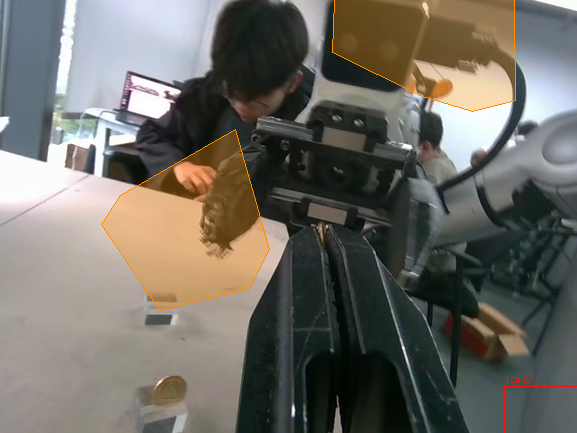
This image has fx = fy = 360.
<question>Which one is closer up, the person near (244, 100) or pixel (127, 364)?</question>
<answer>pixel (127, 364)</answer>
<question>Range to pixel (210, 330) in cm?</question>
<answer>33.9</answer>
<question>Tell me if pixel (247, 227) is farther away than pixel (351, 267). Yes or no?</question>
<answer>Yes.</answer>
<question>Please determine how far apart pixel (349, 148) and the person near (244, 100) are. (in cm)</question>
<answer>76.9</answer>
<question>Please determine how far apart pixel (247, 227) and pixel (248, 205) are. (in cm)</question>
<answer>1.1</answer>
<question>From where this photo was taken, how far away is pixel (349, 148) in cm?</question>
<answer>16.0</answer>
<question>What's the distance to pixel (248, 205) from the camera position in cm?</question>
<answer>14.2</answer>
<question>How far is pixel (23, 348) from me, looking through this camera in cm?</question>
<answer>26.0</answer>
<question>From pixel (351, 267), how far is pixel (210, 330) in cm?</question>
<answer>29.9</answer>
